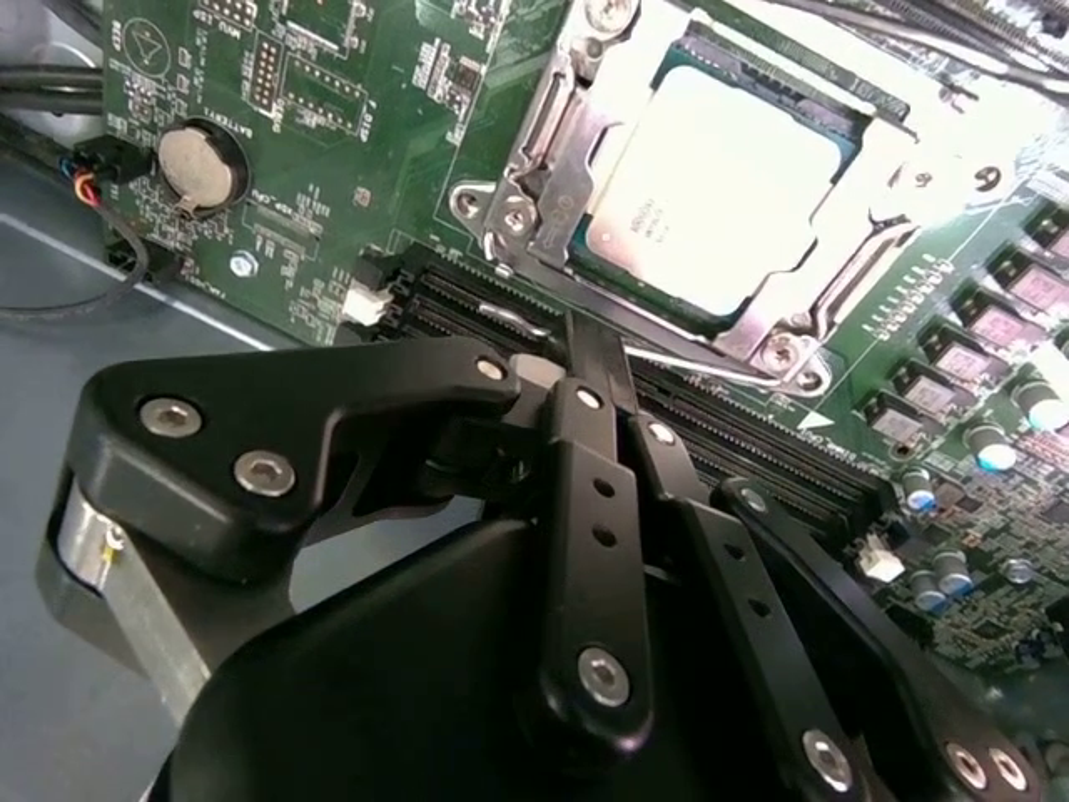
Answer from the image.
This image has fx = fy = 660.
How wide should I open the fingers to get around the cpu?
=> Around 4.4 cm.
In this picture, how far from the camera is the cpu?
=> Around 13.6 cm.
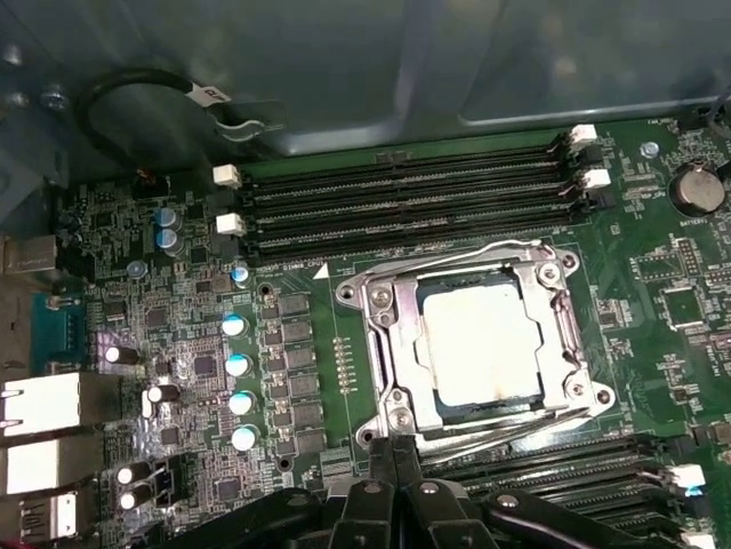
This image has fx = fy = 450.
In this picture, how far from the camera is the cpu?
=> Around 17.5 cm.
